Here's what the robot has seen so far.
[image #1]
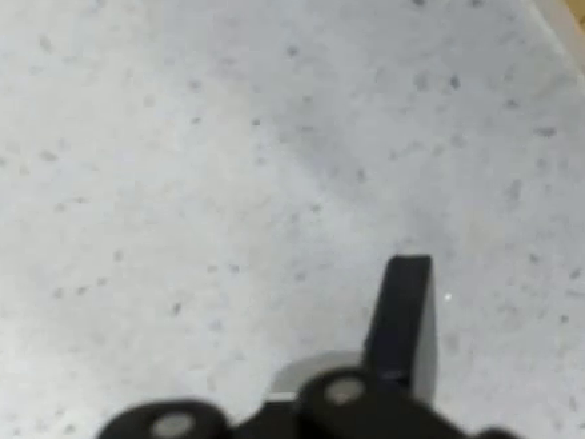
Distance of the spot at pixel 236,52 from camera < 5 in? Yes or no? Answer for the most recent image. No
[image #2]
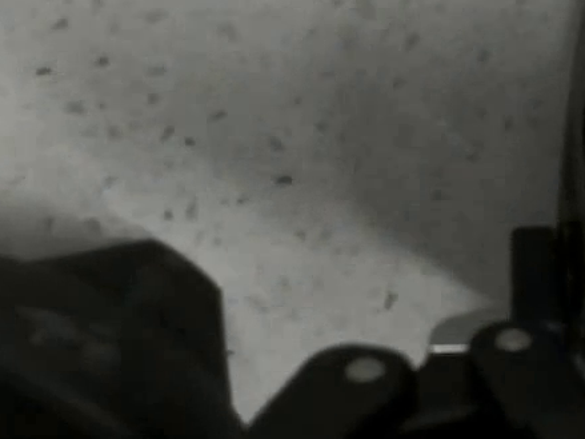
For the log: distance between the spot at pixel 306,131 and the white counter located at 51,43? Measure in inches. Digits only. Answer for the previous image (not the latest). 2.1
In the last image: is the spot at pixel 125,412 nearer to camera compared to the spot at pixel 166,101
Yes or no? Yes
